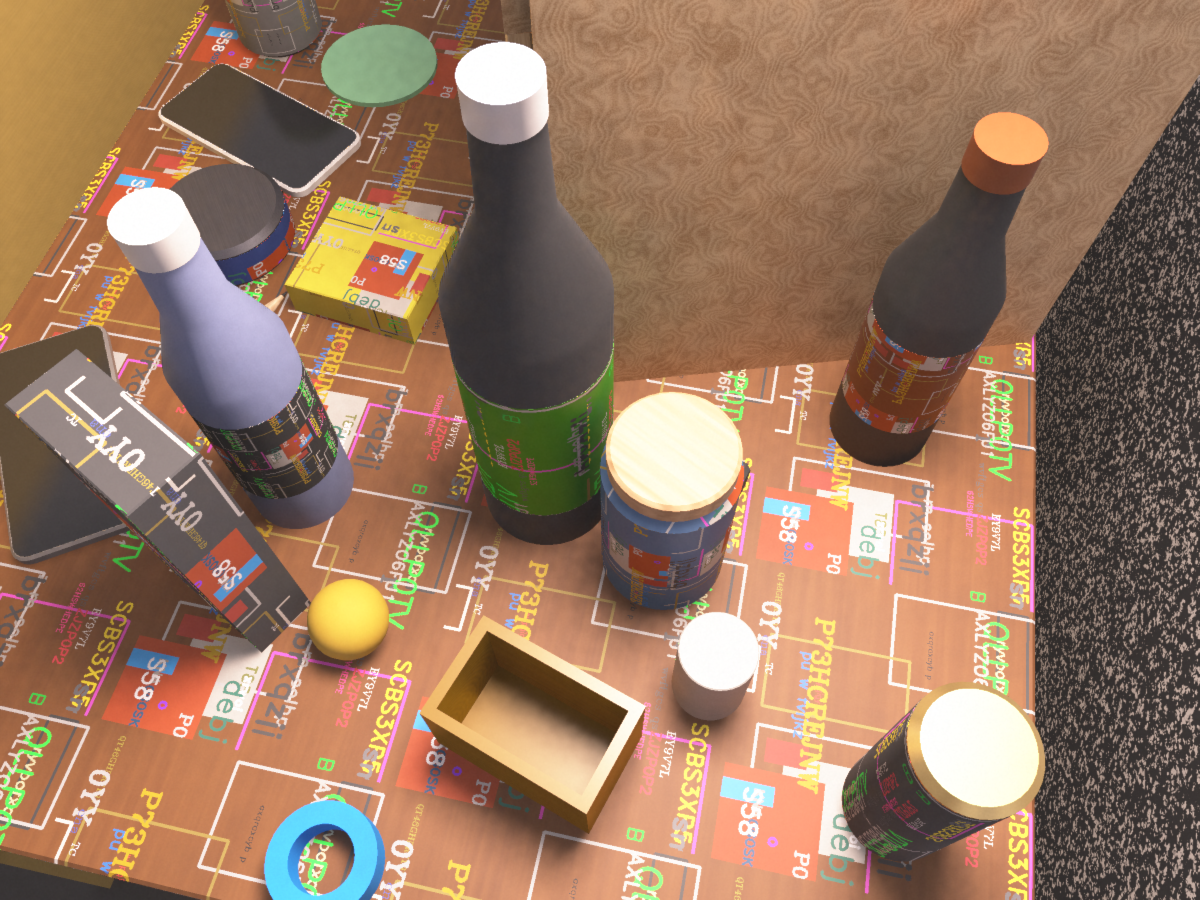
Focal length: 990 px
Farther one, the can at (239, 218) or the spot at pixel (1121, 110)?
can at (239, 218)
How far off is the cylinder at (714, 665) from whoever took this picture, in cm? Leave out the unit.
47.9
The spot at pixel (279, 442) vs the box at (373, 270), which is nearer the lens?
spot at pixel (279, 442)
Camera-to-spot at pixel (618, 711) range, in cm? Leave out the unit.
47.8
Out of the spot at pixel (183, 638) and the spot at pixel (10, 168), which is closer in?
spot at pixel (183, 638)
